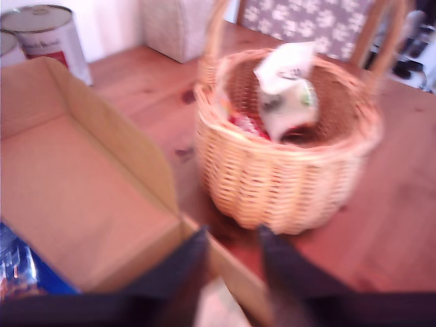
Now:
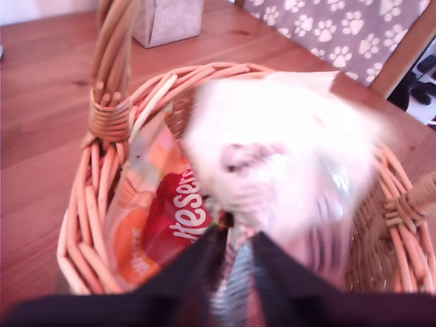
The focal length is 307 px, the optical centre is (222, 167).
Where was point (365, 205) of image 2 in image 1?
[342, 104]
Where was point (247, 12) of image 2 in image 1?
[246, 27]
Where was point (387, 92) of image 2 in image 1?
[359, 62]
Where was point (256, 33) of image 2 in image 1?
[255, 40]
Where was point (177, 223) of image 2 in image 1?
hidden
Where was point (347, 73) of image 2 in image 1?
[328, 55]
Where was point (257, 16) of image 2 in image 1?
[254, 28]
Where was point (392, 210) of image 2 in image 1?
[354, 99]
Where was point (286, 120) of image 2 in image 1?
[291, 63]
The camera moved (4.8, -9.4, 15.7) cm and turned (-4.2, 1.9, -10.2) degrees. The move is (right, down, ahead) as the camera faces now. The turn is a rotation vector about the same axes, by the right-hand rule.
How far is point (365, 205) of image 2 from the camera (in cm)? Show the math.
Same point in image 1: (342, 104)
Lens distortion: small
With the camera's turn undone = (342, 104) rotated by (4.2, -1.9, 10.2) degrees = (343, 103)
Parallax in y = 103 − 205 = -102 px
Pixels from centre = 103 − 167 = -64 px
Depth = (focal length × move down − pixels from centre × move ahead) / parallax = (307 × (-9.4) − (-64) × 15.7) / (-102) = (-2885.8 − (-1004.8)) / (-102) = -1881 / (-102) = 18.4 cm
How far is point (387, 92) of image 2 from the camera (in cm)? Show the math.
Same point in image 1: (359, 62)
Lens distortion: small
With the camera's turn undone = (359, 62) rotated by (4.2, -1.9, 10.2) degrees = (369, 64)
Parallax in y = 64 − 92 = -28 px
Pixels from centre = 64 − 167 = -103 px
Depth = (focal length × move down − pixels from centre × move ahead) / parallax = (307 × (-9.4) − (-103) × 15.7) / (-28) = (-2885.8 − (-1617.1)) / (-28) = -1268.7 / (-28) = 45.3 cm
